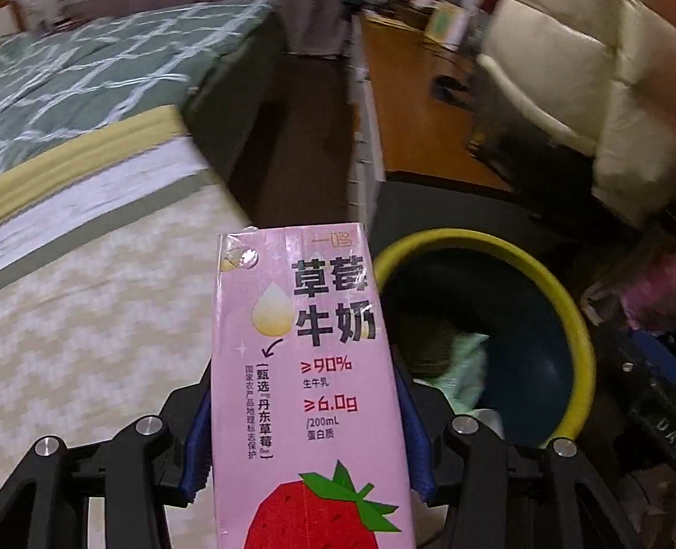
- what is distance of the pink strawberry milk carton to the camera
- 83 mm
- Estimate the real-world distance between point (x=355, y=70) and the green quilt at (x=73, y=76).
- 1276 mm
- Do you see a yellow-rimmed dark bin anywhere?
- yes
